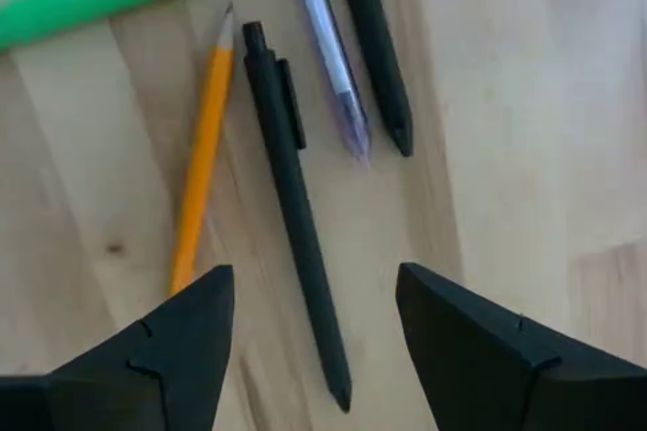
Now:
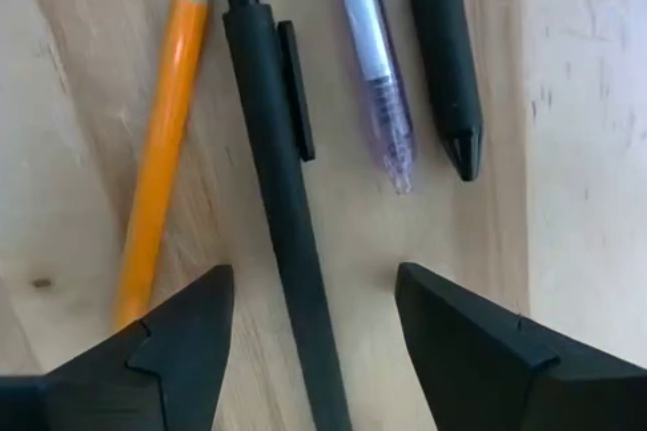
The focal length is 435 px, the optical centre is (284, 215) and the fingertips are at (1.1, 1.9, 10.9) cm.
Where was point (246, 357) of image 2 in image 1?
[263, 300]
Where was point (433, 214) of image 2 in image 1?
[386, 181]
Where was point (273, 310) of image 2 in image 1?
[282, 257]
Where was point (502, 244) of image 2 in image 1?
[435, 200]
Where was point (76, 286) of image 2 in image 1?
[141, 251]
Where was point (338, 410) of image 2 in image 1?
[335, 343]
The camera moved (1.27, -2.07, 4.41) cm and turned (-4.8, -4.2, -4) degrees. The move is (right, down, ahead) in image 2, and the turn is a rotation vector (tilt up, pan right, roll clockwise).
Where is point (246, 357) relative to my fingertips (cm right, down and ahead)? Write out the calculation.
Match in image 1: (263, 300)
Lens distortion: small
Corrected for the turn = (263, 300) rotated by (4.8, 4.2, 4) degrees = (290, 262)
Disparity in y = 262 - 357 = -95 px
Pixels from centre = 262 - 215 = 47 px
Depth = (focal length * move down - pixels from centre * move ahead) / disparity = (435 * (-2.07) - 47 * 4.41) / (-95) = (-900.45 - 207.27) / (-95) = -1107.72 / (-95) = 11.7 cm
Right of the camera = (x - centre x) * depth / focal length = (246 - 284) * 11.7 / 435 = -1.0 cm
Down from the camera = (y - centre y) * depth / focal length = (357 - 215) * 11.7 / 435 = 3.8 cm
From the fingertips = (right, down, depth) - fingertips = (-1.0, 3.8, 11.7) - (1.1, 1.9, 10.9) = (-2.1, 1.9, 0.8) cm
Between the fingers? no
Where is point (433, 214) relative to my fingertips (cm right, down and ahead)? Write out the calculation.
Match in image 1: (386, 181)
Lens distortion: small
Corrected for the turn = (386, 181) rotated by (4.8, 4.2, 4) degrees = (425, 152)
Disparity in y = 152 - 214 = -62 px
Pixels from centre = 152 - 215 = -63 px
Depth = (focal length * move down - pixels from centre * move ahead) / disparity = (435 * (-2.07) - (-63) * 4.41) / (-62) = (-900.45 - (-277.83)) / (-62) = -622.62 / (-62) = 10.0 cm
Right of the camera = (x - centre x) * depth / focal length = (433 - 284) * 10.0 / 435 = 3.4 cm
Down from the camera = (y - centre y) * depth / focal length = (214 - 215) * 10.0 / 435 = 0.0 cm
From the fingertips = (right, down, depth) - fingertips = (3.4, 0.0, 10.0) - (1.1, 1.9, 10.9) = (2.3, -1.9, -0.9) cm
Between the fingers? no
